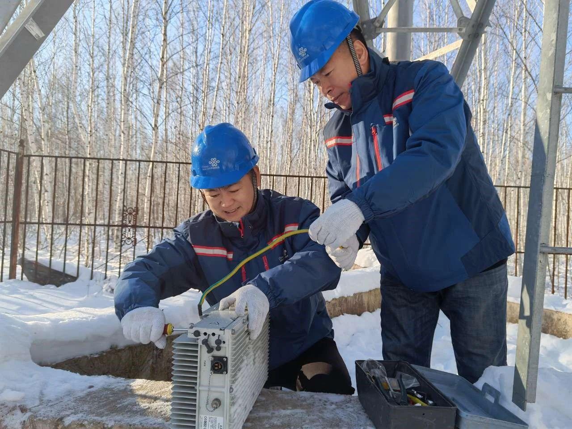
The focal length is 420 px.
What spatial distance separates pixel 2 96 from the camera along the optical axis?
1.89 meters

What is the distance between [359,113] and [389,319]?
3.50 ft

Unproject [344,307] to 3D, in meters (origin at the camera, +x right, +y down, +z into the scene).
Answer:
(0.72, 1.14, 5.12)

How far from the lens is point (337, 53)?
6.04 ft

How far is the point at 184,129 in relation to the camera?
1530 centimetres

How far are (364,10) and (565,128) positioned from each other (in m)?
13.0

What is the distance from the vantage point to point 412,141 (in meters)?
1.49

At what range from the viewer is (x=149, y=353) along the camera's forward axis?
9.84 feet

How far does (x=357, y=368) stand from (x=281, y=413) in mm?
337

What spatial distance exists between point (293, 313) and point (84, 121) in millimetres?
19673

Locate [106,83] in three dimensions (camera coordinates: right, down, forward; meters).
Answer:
(-6.38, -4.66, 14.83)

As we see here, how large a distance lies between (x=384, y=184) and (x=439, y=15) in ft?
60.0

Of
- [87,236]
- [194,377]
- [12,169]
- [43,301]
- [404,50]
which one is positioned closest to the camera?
[194,377]

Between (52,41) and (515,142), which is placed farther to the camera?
(515,142)

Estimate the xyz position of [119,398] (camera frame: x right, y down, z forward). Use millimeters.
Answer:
(-684, 760, 1720)

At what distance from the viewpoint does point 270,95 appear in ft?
44.3

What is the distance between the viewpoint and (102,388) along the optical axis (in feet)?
5.98

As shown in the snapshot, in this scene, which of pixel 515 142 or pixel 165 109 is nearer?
pixel 165 109

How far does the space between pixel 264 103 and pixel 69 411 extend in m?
15.9

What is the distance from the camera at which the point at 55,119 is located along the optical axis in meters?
19.8

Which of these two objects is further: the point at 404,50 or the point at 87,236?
the point at 87,236

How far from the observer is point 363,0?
3.59 metres

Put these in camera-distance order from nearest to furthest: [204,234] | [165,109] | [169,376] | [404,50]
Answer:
[204,234] → [169,376] → [404,50] → [165,109]
